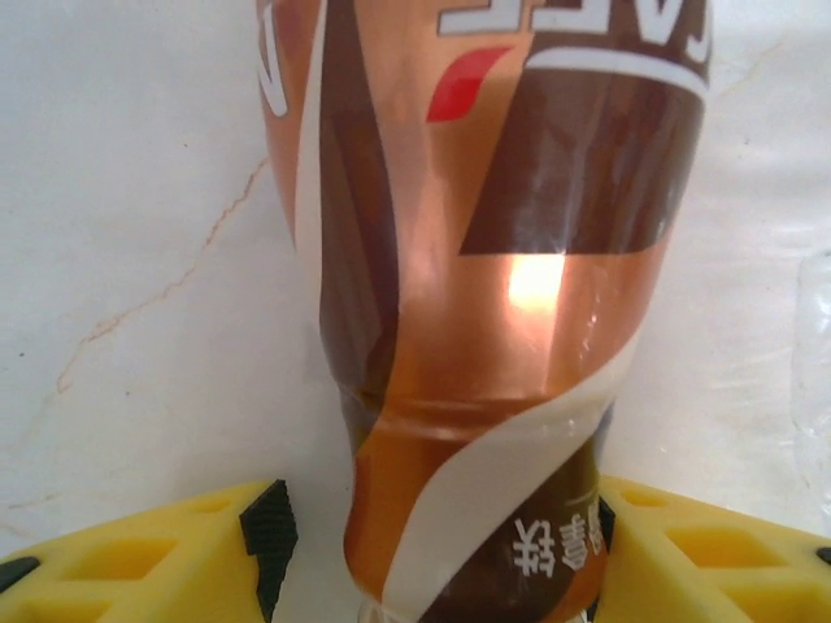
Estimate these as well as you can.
Measure how far the brown coffee bottle at (494, 261) is from the gripper's fingertips. (Unit: millimeters) Number only.
59
